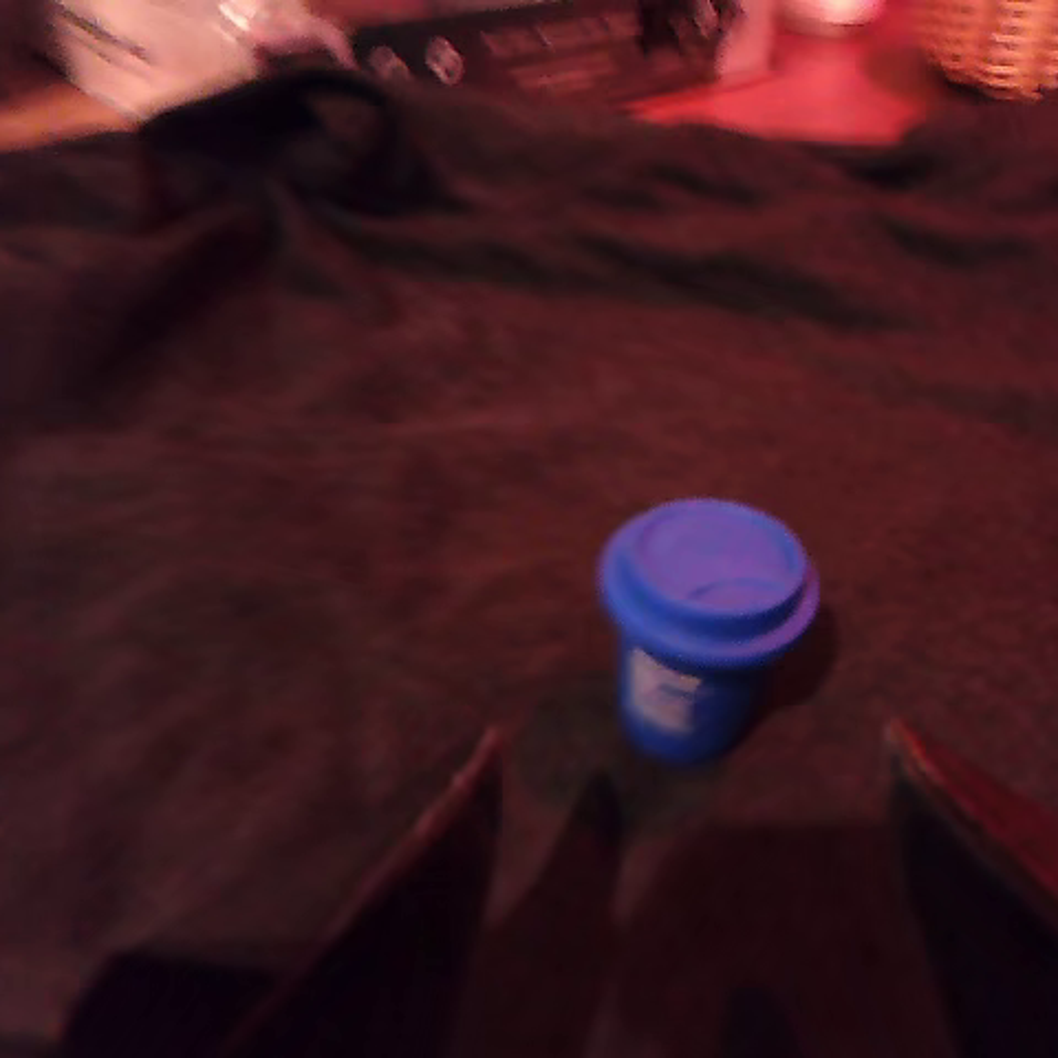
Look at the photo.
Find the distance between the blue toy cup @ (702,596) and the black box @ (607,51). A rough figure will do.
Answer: 14 in
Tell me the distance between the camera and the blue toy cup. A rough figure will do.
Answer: 6 in
